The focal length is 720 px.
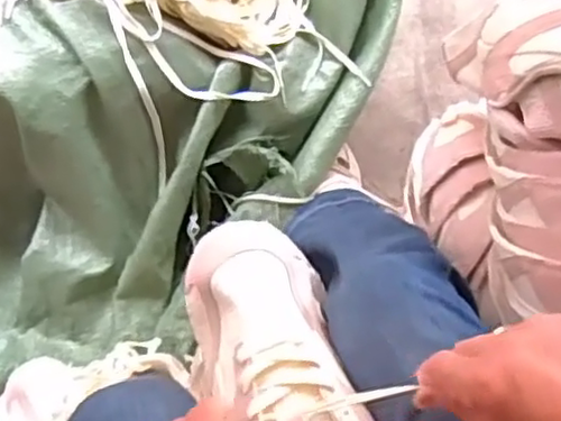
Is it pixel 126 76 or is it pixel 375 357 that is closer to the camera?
pixel 375 357

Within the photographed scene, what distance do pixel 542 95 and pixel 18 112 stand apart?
520 mm

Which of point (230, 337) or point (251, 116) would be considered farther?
point (251, 116)

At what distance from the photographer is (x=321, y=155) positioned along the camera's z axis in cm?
83.3

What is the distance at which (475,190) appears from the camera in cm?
68.6

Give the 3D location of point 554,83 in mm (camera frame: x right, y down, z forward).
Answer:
(200, -93, 518)

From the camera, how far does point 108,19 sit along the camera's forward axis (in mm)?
745

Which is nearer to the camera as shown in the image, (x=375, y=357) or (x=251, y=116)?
(x=375, y=357)

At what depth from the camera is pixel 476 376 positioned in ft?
1.174

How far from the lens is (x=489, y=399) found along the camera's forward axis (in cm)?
35.2

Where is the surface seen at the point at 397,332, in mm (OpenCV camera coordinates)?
(74, 76, 464)

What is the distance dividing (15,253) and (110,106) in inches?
9.29

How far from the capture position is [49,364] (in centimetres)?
77.2

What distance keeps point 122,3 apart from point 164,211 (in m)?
0.232

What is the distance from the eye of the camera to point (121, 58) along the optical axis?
762mm

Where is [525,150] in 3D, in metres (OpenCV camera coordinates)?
(0.189, -0.047, 0.553)

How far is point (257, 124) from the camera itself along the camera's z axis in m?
0.832

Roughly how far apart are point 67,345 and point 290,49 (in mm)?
443

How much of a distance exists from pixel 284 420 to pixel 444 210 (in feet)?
1.115

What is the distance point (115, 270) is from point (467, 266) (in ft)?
1.358

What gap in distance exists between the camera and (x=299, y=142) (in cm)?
85.5
